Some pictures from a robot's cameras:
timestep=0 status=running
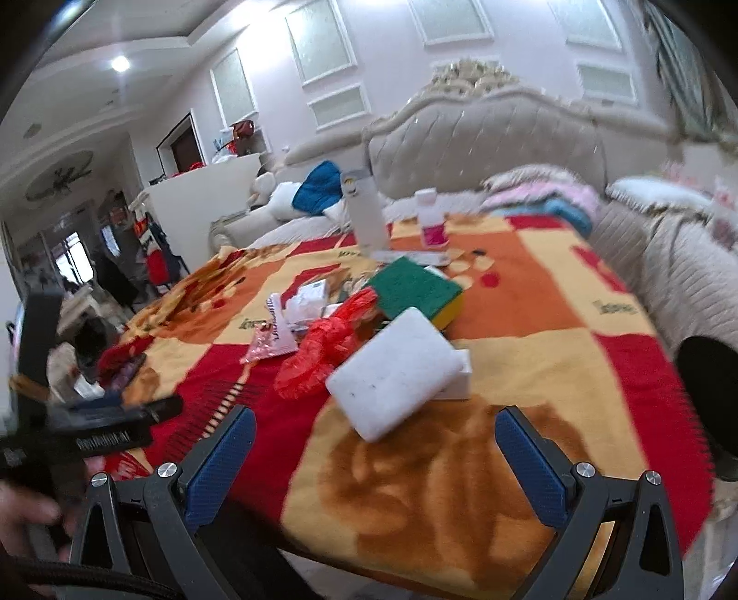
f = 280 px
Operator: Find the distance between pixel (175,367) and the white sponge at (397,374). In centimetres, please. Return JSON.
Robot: {"answer_cm": 39.1}
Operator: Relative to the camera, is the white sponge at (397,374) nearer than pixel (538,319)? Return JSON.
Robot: {"answer": true}
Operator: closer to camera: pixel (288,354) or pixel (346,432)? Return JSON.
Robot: {"answer": "pixel (346,432)"}
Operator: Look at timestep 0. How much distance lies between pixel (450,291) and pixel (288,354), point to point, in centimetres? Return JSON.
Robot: {"answer_cm": 19.9}
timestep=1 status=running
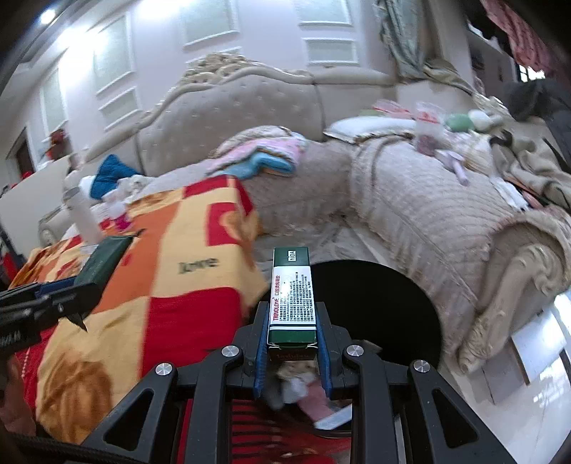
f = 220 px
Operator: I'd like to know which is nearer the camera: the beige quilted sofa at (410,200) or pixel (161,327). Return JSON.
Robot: {"answer": "pixel (161,327)"}
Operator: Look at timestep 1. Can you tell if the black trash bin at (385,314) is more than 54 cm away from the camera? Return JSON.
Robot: {"answer": false}
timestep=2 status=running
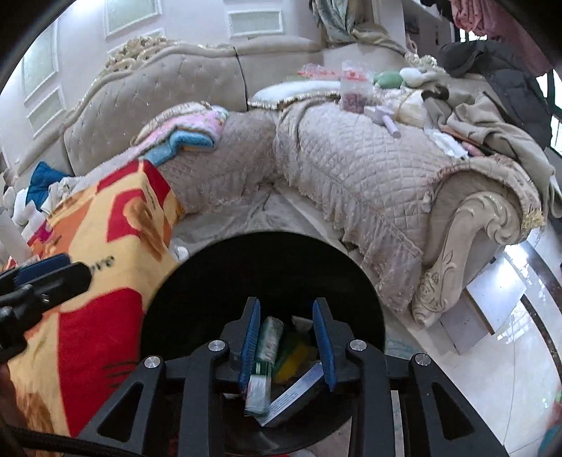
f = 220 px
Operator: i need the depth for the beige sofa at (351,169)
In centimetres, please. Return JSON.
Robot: {"answer_cm": 62.2}
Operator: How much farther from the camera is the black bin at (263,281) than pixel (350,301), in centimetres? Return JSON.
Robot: {"answer_cm": 4.5}
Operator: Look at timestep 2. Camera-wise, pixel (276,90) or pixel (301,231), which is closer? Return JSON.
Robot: {"answer": "pixel (301,231)"}
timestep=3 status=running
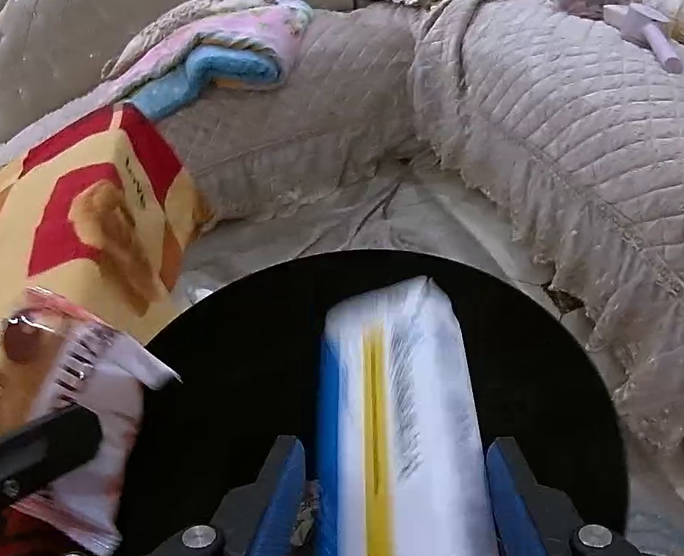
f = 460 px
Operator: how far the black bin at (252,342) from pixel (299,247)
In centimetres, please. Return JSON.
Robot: {"answer_cm": 84.0}
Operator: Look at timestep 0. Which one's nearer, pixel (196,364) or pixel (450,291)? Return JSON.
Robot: {"answer": "pixel (450,291)"}
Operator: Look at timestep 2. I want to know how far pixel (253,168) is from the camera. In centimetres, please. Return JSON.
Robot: {"answer_cm": 106.9}
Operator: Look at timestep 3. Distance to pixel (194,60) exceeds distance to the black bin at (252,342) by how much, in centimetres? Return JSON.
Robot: {"answer_cm": 65.0}
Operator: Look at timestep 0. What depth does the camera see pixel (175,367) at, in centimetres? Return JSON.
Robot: {"answer_cm": 38.5}
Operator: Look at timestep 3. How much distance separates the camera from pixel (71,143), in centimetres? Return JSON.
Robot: {"answer_cm": 44.1}
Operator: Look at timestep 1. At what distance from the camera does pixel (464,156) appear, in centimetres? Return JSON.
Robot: {"answer_cm": 65.4}
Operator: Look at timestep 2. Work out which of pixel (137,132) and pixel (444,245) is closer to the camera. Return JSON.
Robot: {"answer": "pixel (444,245)"}
